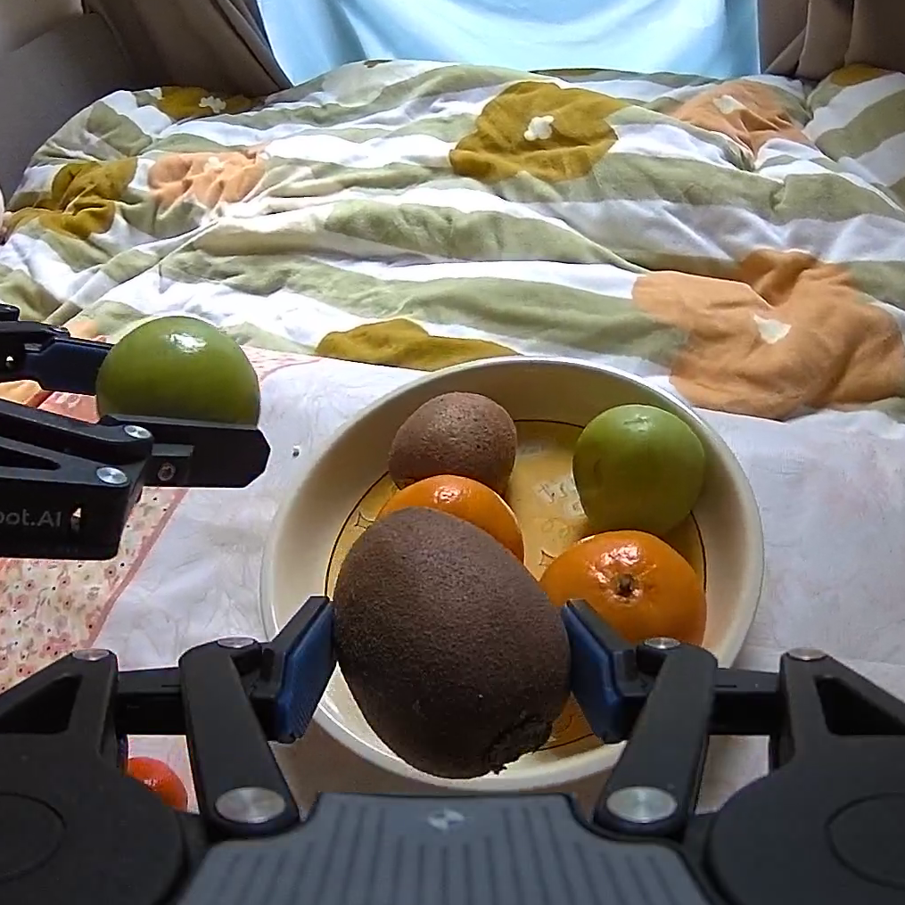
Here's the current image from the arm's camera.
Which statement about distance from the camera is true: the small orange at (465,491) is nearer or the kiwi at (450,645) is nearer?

the kiwi is nearer

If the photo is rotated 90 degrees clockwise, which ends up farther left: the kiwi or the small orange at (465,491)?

the kiwi

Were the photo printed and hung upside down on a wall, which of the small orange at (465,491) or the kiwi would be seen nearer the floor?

the small orange

